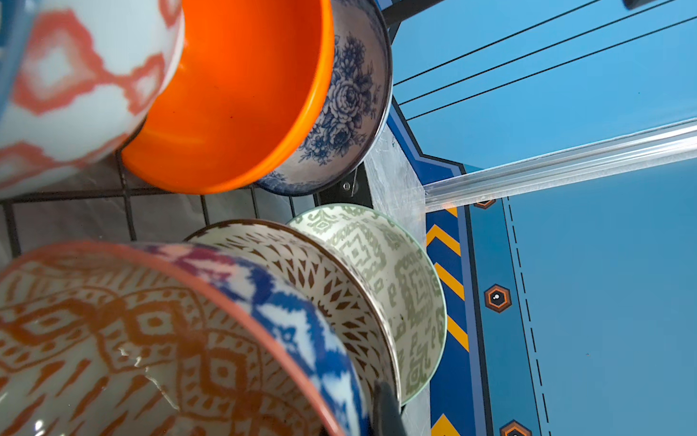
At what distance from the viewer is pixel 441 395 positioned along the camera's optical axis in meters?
0.53

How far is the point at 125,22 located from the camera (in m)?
0.06

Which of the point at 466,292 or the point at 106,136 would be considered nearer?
the point at 106,136

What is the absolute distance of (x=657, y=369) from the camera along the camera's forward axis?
41.2 centimetres

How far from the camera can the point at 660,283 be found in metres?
0.45

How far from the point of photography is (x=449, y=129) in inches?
22.26

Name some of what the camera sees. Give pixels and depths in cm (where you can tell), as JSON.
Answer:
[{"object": "red-orange patterned bowl", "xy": [138, 374], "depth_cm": 12.2}, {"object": "floral bowl", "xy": [351, 87], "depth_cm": 21.7}, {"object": "pale green bowl", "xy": [410, 295], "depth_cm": 20.2}, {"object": "white lattice bowl", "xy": [311, 286]}]

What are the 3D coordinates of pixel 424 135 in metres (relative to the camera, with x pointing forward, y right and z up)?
(0.583, 0.140, 0.142)

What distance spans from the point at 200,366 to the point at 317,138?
15.2cm

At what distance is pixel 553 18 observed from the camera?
1.307ft

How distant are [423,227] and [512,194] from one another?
0.20 meters

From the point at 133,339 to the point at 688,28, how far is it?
0.63m

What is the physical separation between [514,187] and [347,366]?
63.7 cm

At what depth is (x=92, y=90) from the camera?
0.07m

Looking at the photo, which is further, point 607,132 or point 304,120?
point 607,132

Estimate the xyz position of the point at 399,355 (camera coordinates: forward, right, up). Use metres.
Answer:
(0.202, 0.033, -0.081)

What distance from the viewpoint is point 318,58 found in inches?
4.60

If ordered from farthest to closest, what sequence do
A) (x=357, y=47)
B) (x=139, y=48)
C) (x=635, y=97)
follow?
(x=635, y=97) → (x=357, y=47) → (x=139, y=48)
